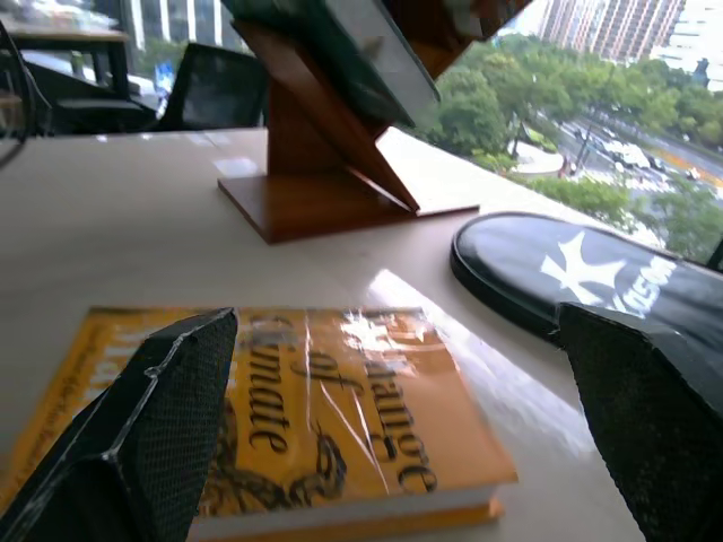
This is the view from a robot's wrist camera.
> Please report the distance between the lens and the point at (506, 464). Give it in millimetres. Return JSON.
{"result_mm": 196}
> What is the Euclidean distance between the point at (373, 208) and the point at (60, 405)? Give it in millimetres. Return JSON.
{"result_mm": 344}
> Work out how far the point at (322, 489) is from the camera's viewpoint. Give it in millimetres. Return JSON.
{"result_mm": 177}
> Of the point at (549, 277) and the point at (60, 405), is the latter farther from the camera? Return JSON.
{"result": false}
